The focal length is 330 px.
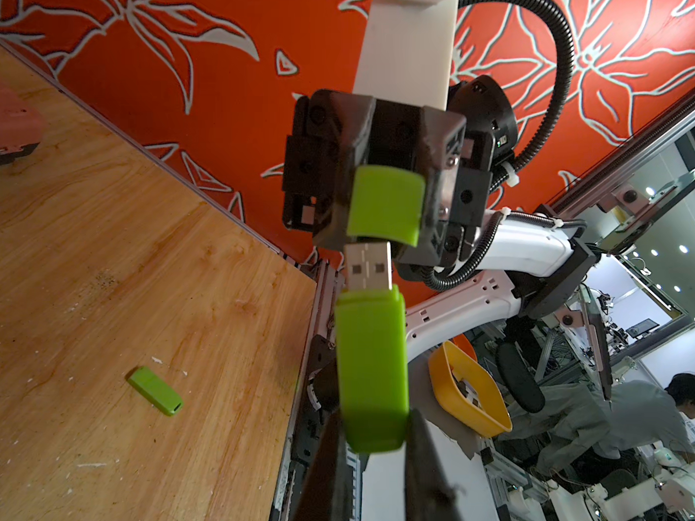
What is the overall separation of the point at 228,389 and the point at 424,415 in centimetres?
42.6

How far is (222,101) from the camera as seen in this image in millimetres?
608

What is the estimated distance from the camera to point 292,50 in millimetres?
557

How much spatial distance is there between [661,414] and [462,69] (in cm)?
253.6

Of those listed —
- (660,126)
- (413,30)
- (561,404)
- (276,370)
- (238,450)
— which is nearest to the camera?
(413,30)

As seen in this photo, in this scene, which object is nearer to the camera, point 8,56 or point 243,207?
point 8,56

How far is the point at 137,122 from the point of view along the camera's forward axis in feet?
2.09

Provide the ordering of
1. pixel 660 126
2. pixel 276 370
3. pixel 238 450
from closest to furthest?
pixel 238 450 < pixel 276 370 < pixel 660 126

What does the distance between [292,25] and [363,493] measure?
68.0 centimetres

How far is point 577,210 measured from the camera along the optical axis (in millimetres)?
652

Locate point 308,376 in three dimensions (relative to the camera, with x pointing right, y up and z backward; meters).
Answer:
(-0.057, -0.169, -0.537)

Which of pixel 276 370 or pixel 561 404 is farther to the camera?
pixel 561 404

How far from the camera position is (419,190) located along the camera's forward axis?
9.9 cm

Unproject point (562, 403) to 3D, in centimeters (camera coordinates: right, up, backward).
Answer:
(148.6, -91.4, -219.6)

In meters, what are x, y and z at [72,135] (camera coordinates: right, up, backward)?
(-0.387, 0.169, -0.502)

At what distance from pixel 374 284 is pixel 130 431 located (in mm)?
367

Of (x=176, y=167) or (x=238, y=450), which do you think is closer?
(x=238, y=450)

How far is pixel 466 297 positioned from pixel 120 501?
410 millimetres

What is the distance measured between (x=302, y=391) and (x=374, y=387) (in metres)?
0.46

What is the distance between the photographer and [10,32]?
22.56 inches

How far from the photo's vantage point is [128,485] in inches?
12.72

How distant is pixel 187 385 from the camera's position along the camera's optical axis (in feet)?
1.34

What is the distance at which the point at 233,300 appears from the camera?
527 mm
